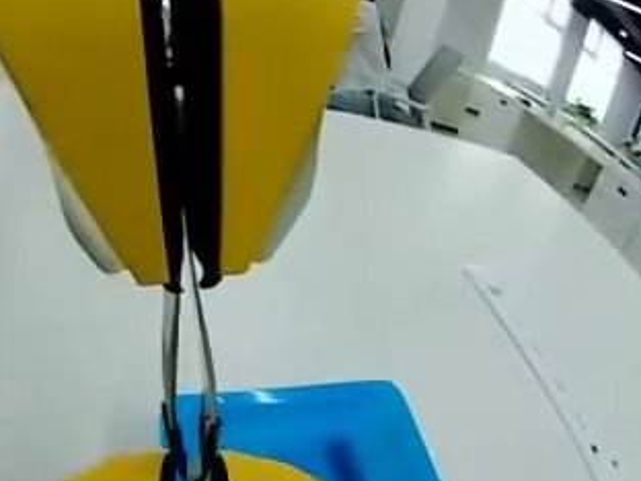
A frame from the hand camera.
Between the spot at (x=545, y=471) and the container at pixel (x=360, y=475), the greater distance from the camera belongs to the spot at (x=545, y=471).
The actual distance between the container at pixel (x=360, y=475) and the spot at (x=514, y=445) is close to 14.5 cm.
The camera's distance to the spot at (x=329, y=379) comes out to 27.6 cm.
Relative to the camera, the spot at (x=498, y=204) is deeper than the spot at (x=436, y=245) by 20.3 cm.
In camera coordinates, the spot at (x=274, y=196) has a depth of 5.1 cm.
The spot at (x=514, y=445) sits 28.1 cm from the camera.
